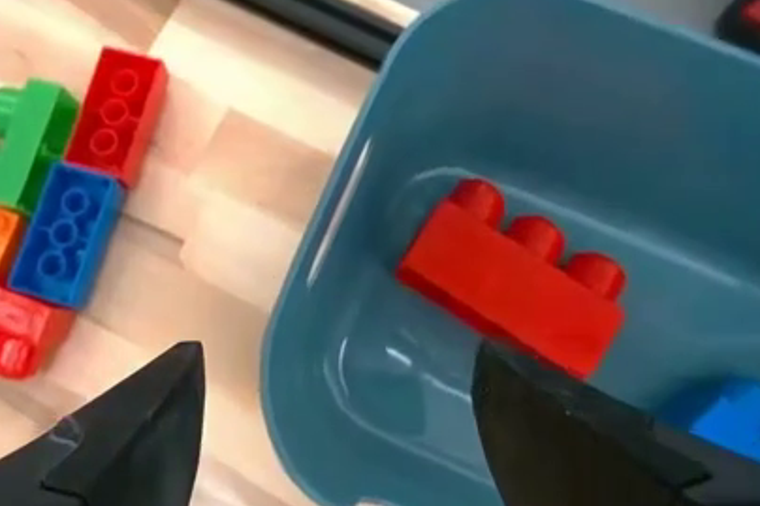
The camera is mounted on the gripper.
Prompt: Which side of the red block located at (514, 283) is the inner side, facing the blue block located at (740, 412), in the image, left or right?
Response: Right.

Prompt: In a top-to-bottom list of what's in the photo, would the red block located at (514, 283) be placed ahead of the blue block located at (740, 412)?
Response: Yes.

